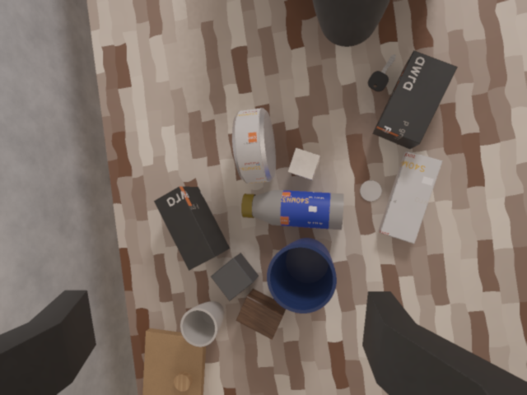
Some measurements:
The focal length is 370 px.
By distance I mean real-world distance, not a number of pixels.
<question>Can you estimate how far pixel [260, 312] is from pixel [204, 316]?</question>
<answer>8.7 centimeters</answer>
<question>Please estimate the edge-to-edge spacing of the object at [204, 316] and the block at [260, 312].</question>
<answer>1.8 centimeters</answer>
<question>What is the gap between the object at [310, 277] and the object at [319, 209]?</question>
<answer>1.4 centimeters</answer>
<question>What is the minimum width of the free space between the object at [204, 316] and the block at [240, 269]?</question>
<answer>2.0 centimeters</answer>
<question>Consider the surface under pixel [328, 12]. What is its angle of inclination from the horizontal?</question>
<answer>88 degrees</answer>
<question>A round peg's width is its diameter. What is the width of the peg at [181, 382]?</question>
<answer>2.2 centimeters</answer>
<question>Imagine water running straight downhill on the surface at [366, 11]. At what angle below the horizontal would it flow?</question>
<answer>88 degrees</answer>
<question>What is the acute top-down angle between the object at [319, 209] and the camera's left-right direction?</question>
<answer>3 degrees</answer>
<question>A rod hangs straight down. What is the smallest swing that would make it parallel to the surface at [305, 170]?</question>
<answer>90 degrees</answer>
